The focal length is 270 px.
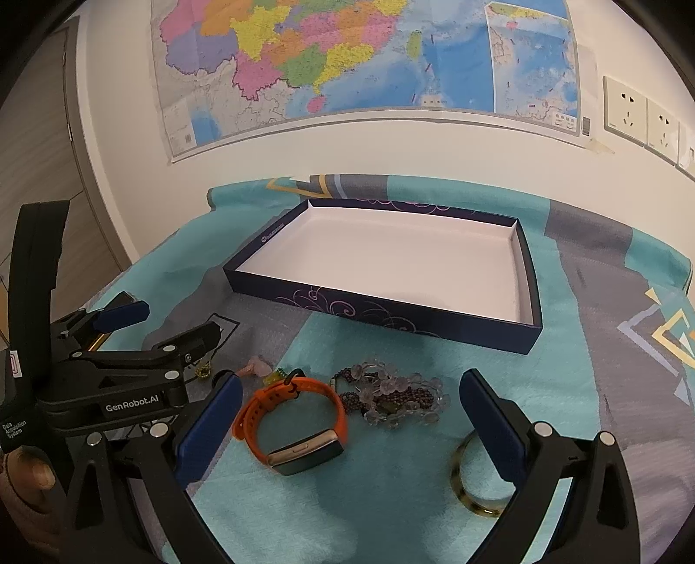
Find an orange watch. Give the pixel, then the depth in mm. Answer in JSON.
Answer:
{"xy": [295, 422], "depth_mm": 160}

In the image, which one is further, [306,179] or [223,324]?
[306,179]

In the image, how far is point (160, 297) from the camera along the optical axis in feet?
0.947

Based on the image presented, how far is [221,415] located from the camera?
0.275 ft

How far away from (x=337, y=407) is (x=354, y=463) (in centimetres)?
3.7

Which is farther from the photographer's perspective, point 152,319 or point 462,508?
point 152,319

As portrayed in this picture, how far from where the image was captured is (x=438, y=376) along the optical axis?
0.566ft

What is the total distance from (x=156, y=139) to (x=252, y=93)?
42.4 centimetres

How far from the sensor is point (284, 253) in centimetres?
31.6

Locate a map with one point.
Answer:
[369,65]

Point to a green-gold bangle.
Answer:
[466,477]

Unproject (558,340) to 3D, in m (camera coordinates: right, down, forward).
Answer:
(0.177, 0.033, 0.172)

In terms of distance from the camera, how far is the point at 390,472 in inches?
5.05

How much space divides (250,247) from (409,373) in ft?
0.734

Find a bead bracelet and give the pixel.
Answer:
[391,394]

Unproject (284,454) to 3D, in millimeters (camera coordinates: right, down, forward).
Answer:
(-35, 82, 122)

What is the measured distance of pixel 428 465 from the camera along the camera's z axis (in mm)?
128

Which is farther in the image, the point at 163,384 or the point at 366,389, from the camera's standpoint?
the point at 366,389

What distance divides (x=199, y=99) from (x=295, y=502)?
2.318 feet

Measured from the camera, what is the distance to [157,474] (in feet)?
0.141

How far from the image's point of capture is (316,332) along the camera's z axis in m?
0.219
